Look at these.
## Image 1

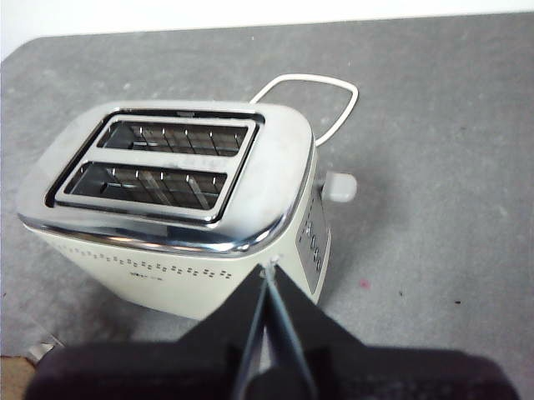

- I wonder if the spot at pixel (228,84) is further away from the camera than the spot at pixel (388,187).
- Yes
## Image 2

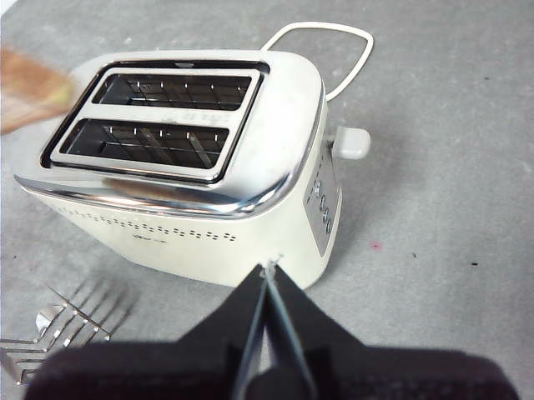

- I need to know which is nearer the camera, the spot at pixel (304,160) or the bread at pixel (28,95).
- The bread at pixel (28,95) is closest.
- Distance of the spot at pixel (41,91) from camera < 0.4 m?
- Yes
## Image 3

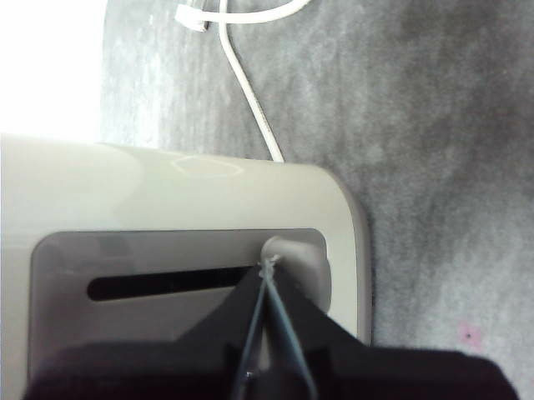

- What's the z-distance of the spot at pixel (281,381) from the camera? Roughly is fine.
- That's 0.10 m.
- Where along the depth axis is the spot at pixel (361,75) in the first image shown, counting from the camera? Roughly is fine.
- 0.62 m from the camera.
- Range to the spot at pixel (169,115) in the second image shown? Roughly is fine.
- Roughly 0.29 m from the viewpoint.
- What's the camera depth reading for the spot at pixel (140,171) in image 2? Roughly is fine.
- 0.27 m from the camera.
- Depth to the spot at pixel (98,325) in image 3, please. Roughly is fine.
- Somewhere near 0.12 m.
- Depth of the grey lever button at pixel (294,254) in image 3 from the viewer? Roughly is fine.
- 0.17 m from the camera.
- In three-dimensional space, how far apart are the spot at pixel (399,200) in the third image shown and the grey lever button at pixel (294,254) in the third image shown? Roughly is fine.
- That's roughly 0.07 m.
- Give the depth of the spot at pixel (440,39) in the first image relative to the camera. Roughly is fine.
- About 0.63 m from the camera.
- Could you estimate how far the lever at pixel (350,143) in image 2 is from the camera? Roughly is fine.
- About 0.31 m.
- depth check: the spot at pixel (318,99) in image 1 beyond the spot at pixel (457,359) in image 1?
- Yes
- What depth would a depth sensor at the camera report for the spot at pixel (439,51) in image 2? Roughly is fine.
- The camera is 0.51 m from the spot at pixel (439,51) in image 2.
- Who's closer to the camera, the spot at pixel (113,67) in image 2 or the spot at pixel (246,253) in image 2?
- The spot at pixel (246,253) in image 2 is closer.
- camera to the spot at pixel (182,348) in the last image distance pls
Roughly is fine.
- Maybe 0.06 m.
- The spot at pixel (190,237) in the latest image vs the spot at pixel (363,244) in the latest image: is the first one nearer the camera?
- Yes
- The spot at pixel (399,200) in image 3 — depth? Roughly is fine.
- The spot at pixel (399,200) in image 3 sits about 0.20 m away.
